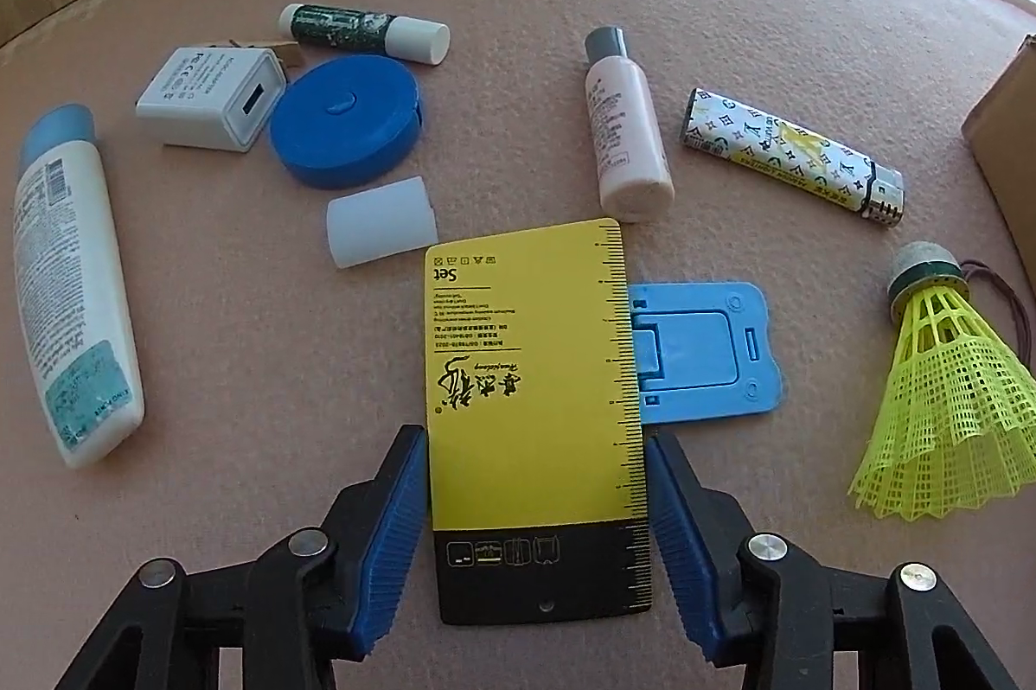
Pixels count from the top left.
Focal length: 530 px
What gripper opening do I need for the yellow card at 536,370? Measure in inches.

roughly 1.9 in

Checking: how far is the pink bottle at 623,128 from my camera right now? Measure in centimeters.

That's 14.0 cm.

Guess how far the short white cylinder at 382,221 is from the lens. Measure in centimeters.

It's roughly 13.7 cm from the lens.

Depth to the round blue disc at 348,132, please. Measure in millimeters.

146 mm from the camera.

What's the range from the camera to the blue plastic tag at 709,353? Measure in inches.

It's about 5.2 in away.

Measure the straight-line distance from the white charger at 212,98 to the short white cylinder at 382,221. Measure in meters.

Roughly 0.079 m in a straight line.

